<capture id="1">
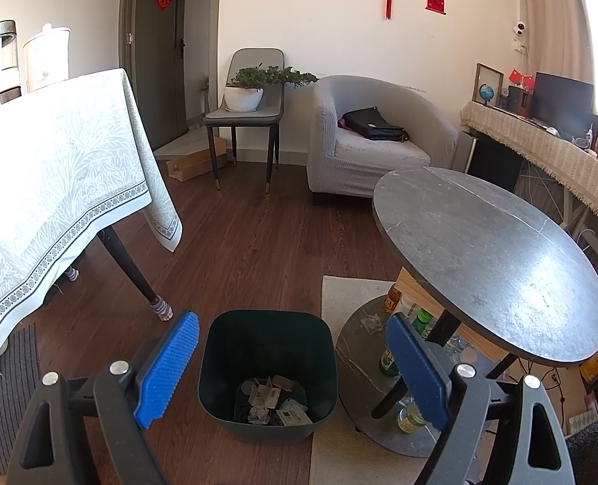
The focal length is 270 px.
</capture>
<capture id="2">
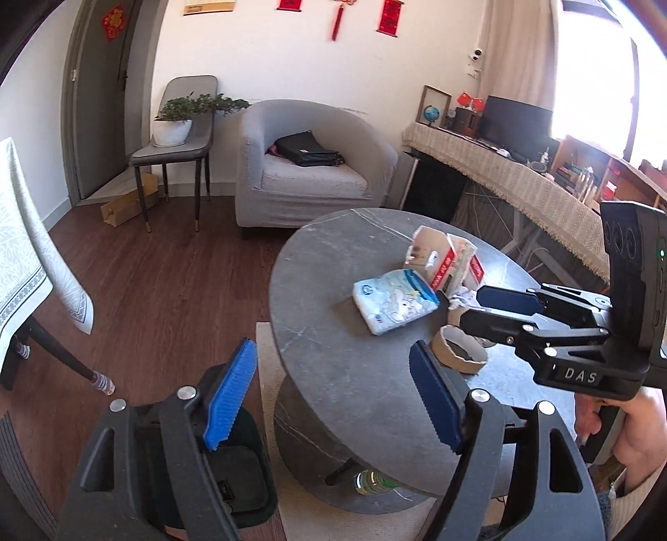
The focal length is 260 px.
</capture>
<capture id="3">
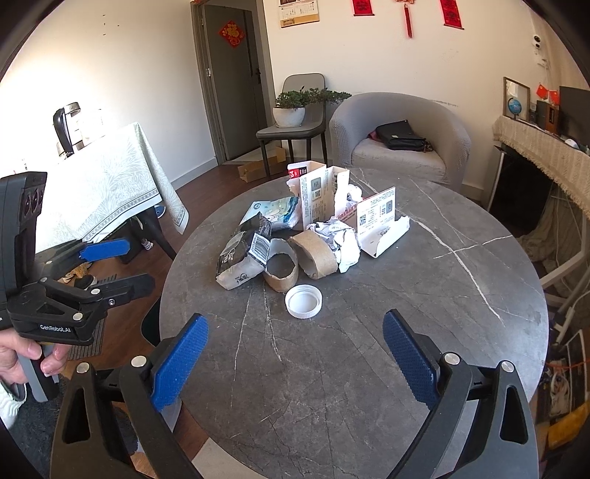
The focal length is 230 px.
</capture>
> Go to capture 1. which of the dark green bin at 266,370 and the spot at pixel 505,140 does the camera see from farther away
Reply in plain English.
The spot at pixel 505,140 is further.
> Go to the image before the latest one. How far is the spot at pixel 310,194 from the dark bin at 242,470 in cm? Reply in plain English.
About 103.1 cm.
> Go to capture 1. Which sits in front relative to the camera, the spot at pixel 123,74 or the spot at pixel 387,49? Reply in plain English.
It's the spot at pixel 123,74.
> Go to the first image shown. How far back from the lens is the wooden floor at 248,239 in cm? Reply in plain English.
About 113.4 cm from the camera.
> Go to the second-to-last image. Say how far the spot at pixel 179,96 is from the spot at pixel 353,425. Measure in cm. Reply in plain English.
Somewhere around 164.0 cm.
